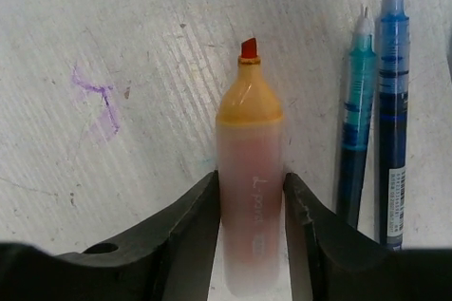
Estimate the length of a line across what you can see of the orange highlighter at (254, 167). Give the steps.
True size ≈ 2.4 cm
Edge pixels: (217, 167), (282, 167)
Apparent size = 282 - 217 = 65 px
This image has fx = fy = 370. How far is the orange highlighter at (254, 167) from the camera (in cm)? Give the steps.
Distance = focal length × true size / apparent size = 370 × 2.4 / 65 = 13.7 cm
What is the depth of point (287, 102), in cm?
13.8
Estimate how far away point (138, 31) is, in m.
0.13
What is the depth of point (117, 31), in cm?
13.2
